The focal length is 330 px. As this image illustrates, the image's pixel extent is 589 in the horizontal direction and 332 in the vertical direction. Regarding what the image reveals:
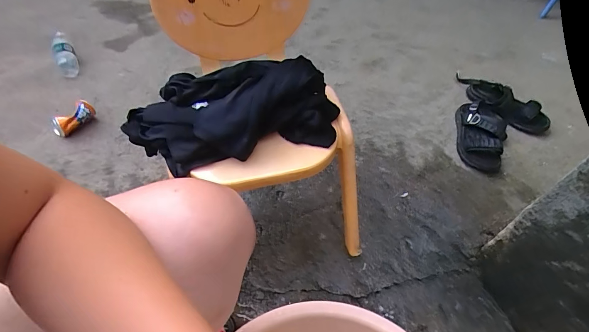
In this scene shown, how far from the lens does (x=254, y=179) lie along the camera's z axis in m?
0.519

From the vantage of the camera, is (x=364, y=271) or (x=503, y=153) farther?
(x=503, y=153)

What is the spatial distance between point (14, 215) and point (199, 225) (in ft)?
0.422

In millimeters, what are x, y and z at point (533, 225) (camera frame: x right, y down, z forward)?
(420, 104, 581)

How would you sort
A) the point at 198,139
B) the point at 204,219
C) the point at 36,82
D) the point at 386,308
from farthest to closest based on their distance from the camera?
the point at 36,82 > the point at 386,308 > the point at 198,139 > the point at 204,219

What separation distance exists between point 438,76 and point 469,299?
613 millimetres

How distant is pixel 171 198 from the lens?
308mm

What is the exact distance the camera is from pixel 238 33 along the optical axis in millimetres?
589

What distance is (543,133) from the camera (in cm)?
85.2

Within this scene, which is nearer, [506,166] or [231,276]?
[231,276]

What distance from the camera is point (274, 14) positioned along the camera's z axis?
590mm

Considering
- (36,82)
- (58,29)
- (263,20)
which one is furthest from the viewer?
(58,29)

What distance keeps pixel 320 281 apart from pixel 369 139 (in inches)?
15.91

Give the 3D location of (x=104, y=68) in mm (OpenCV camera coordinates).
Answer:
(-608, -310, 1061)

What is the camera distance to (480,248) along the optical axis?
711mm

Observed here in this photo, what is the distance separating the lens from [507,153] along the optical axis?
2.693ft

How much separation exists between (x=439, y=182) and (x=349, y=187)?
0.978ft

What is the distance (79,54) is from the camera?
1.083 meters

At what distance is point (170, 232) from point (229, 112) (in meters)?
0.257

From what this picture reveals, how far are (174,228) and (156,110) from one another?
311 millimetres

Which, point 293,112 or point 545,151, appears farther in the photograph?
point 545,151

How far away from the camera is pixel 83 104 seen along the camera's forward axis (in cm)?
86.4

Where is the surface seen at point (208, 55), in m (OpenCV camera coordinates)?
(-0.165, -0.212, 0.636)
